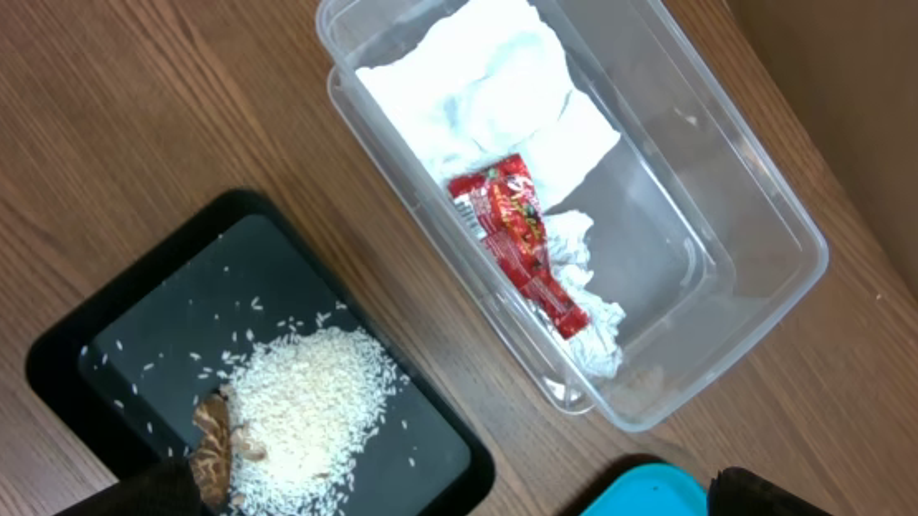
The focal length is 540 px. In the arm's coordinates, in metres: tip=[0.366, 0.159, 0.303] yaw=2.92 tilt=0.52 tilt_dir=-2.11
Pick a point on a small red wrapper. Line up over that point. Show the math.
Small red wrapper: at (493, 195)
Going straight down, the gripper lands at: (380, 360)
Error right in the image ≈ 0.076 m
Error up in the image ≈ 0.119 m
Image right, in the arm's axes = (cos(yaw), sin(yaw)) = (cos(2.92), sin(2.92)) = (-0.976, 0.220)
Image up, in the arm's axes = (-sin(yaw), cos(yaw)) = (-0.220, -0.976)
Move = error right × image right + error up × image up = 0.076 × (-0.976, 0.220) + 0.119 × (-0.220, -0.976) = (-0.100, -0.099) m
Goal = tip + move = (0.366, 0.159) + (-0.100, -0.099) = (0.266, 0.060) m
Length of the move = √((-0.100)² + (-0.099)²) = 0.141 m
Already lined up (within 0.02 m)? 0.141 ≥ 0.02, so no
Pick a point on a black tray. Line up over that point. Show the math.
Black tray: at (174, 308)
Going straight down, the gripper lands at: (380, 360)
Error right in the image ≈ -0.143 m
Error up in the image ≈ 0.035 m
Image right, in the arm's axes = (cos(yaw), sin(yaw)) = (cos(2.92), sin(2.92)) = (-0.976, 0.220)
Image up, in the arm's axes = (-sin(yaw), cos(yaw)) = (-0.220, -0.976)
Move = error right × image right + error up × image up = -0.143 × (-0.976, 0.220) + 0.035 × (-0.220, -0.976) = (0.132, -0.066) m
Goal = tip + move = (0.366, 0.159) + (0.132, -0.066) = (0.498, 0.093) m
Length of the move = √(0.132² + (-0.066)²) = 0.148 m
Already lined up (within 0.02 m)? 0.148 ≥ 0.02, so no
